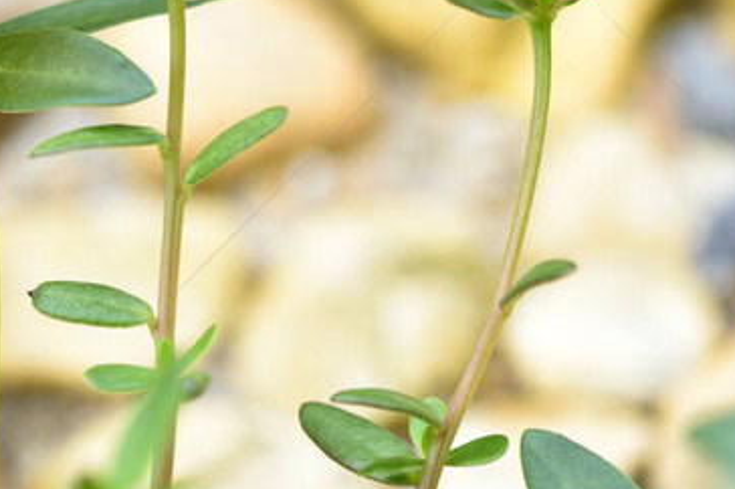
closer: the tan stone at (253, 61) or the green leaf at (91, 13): the green leaf
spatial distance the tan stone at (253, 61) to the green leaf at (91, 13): 0.214 metres
